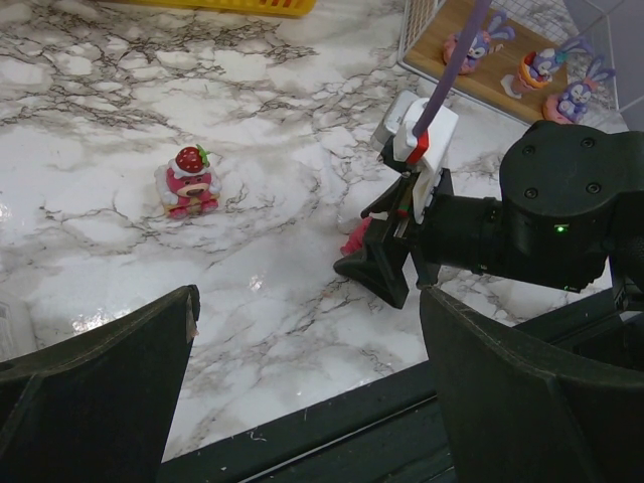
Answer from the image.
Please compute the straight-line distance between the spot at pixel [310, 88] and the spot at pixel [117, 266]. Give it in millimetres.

They're about 285 millimetres apart.

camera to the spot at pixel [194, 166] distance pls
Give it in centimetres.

The depth is 30.8 centimetres.

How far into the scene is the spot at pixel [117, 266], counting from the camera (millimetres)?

Around 328 millimetres.

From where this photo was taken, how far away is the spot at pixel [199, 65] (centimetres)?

Somewhere near 41.4 centimetres.

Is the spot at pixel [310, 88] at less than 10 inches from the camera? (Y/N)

N

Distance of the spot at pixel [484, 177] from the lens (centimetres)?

51.2 centimetres or so.

